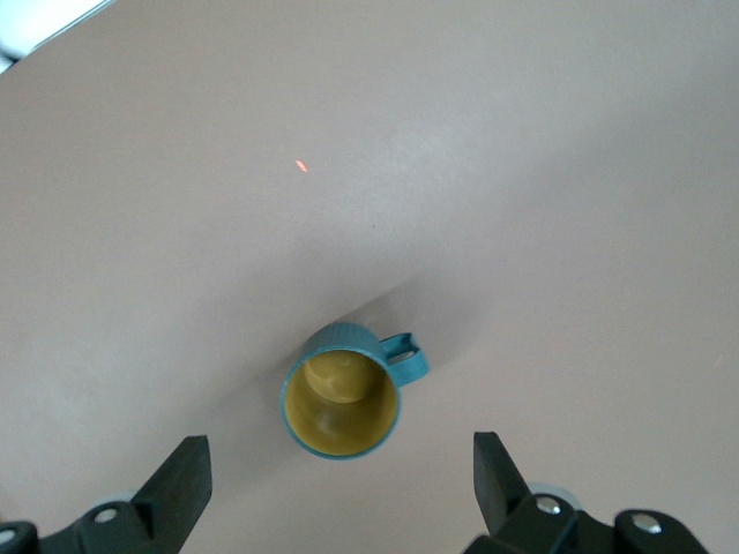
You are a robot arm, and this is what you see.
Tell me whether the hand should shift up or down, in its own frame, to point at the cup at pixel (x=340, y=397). Down
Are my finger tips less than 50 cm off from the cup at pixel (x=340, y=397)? Yes
